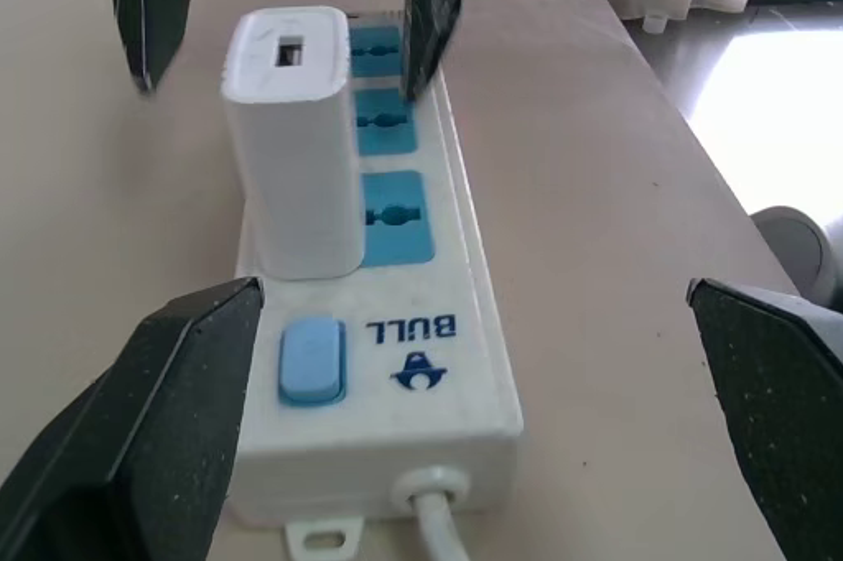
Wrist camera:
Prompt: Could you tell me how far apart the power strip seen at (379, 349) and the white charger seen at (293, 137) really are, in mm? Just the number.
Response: 46

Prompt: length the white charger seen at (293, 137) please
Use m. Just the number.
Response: 0.06

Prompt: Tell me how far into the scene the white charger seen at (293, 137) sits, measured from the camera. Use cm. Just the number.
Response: 12

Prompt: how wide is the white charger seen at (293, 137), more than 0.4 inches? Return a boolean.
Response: true

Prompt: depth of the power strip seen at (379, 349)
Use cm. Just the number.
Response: 13

